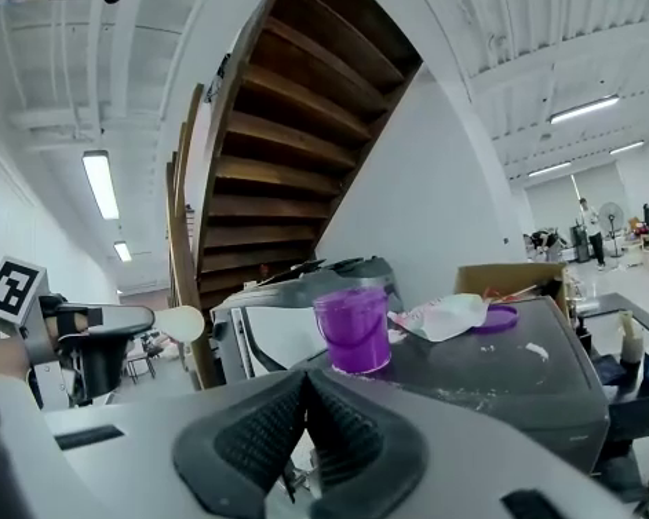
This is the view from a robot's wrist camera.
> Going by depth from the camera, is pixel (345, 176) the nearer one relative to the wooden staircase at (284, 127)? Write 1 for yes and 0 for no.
0
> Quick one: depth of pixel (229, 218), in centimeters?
around 143.6 cm
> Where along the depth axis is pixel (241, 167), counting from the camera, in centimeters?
around 122.9 cm
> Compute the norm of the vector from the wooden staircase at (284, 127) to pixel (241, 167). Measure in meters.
around 0.389 m
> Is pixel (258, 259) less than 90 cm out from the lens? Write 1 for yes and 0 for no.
0
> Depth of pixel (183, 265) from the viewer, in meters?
around 1.472 m
